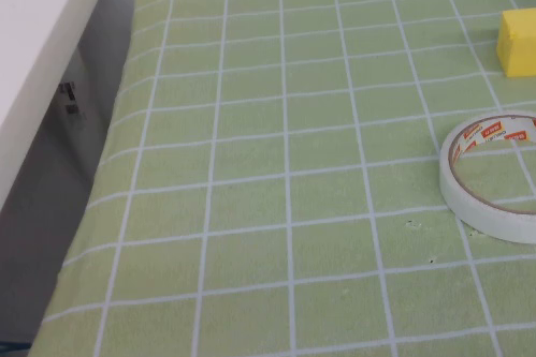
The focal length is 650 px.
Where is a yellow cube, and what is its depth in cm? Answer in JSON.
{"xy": [531, 32], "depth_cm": 47.7}
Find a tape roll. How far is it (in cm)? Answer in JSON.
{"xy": [505, 223], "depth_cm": 37.1}
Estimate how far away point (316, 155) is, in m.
0.446
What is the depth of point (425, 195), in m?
0.409
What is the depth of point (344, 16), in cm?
59.0
